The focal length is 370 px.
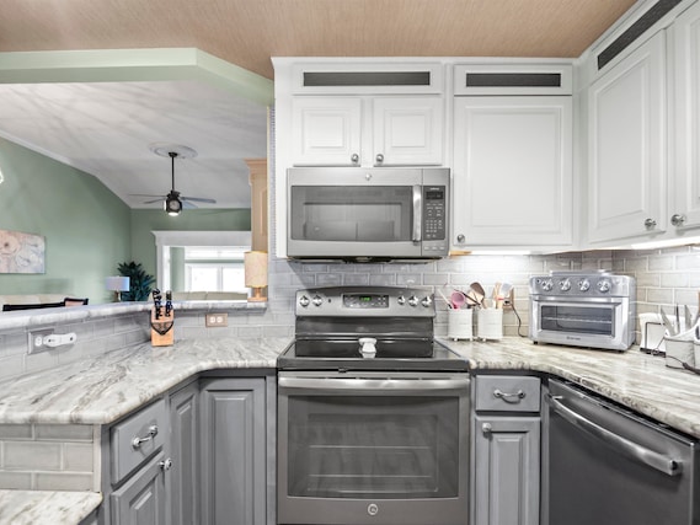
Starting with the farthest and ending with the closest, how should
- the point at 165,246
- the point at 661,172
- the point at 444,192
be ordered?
the point at 165,246, the point at 444,192, the point at 661,172

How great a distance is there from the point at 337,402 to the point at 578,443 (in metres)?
0.84

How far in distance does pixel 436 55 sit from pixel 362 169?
665mm

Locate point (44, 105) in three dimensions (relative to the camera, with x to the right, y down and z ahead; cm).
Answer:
(-281, -145, 336)

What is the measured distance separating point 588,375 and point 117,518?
1.46m

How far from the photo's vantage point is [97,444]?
906 mm

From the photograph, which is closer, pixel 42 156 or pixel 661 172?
pixel 661 172

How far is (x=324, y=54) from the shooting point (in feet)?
5.78

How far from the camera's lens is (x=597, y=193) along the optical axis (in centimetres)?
166

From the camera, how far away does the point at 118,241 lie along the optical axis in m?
6.36

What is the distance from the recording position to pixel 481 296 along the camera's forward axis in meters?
1.96

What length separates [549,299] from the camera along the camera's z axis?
1.78 metres

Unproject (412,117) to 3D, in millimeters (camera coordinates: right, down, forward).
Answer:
(301, -697, 1773)

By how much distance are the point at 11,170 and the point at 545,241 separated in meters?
5.46

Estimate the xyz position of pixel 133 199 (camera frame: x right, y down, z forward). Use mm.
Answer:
(-3890, -1128, 6576)

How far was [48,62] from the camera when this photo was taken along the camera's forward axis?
183 centimetres

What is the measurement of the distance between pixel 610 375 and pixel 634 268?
836 mm

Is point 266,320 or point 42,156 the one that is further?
point 42,156

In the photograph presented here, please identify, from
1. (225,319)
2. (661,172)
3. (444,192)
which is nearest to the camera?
(661,172)

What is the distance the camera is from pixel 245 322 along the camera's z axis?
6.76ft

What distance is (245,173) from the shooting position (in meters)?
5.81

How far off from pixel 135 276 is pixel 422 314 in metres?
6.17

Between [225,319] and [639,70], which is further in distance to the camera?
[225,319]
